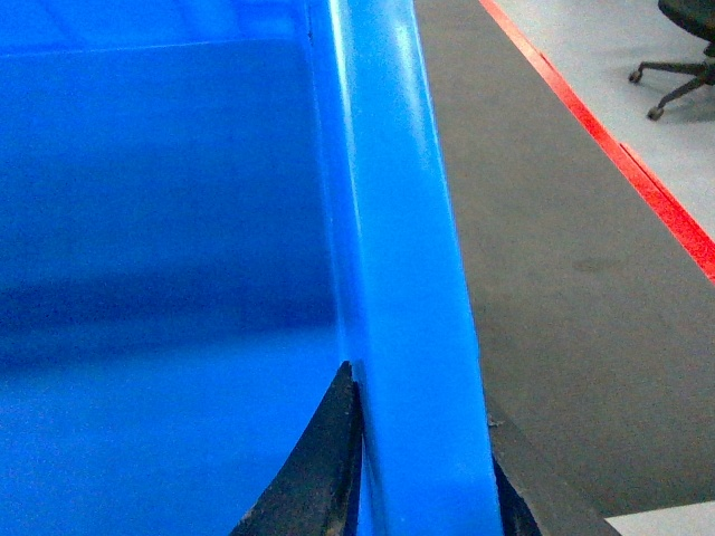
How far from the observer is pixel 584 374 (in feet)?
1.129

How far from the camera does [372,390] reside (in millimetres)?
67

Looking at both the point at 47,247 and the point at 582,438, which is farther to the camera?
the point at 582,438

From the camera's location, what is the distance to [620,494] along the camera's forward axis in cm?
29.1

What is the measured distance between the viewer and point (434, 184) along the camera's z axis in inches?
2.75

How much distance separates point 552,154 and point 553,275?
0.198 metres

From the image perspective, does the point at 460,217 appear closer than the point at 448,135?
Yes

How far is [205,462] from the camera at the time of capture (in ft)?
0.645

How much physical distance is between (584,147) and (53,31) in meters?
0.533

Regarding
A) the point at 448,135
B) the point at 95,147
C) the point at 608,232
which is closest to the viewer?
the point at 95,147

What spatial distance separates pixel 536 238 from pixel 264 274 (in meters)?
0.310

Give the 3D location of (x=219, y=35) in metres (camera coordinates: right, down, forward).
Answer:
(-0.078, -0.130, 0.238)

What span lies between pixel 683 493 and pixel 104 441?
34.6 cm

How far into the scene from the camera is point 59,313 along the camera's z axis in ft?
0.715

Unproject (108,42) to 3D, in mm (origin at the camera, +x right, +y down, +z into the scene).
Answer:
(-138, -126, 238)

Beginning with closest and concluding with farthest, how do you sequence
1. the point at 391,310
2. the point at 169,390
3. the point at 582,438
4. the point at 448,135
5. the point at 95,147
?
the point at 391,310, the point at 169,390, the point at 95,147, the point at 582,438, the point at 448,135

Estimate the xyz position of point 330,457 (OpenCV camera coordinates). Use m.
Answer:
(-0.005, 0.026, 0.065)

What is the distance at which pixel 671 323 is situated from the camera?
37.5 centimetres

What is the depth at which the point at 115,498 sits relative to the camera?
0.629 feet

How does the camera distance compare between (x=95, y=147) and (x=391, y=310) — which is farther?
(x=95, y=147)

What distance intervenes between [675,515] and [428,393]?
32.0 centimetres

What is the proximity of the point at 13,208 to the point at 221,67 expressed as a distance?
13.0 centimetres

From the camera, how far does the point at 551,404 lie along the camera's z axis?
0.328m
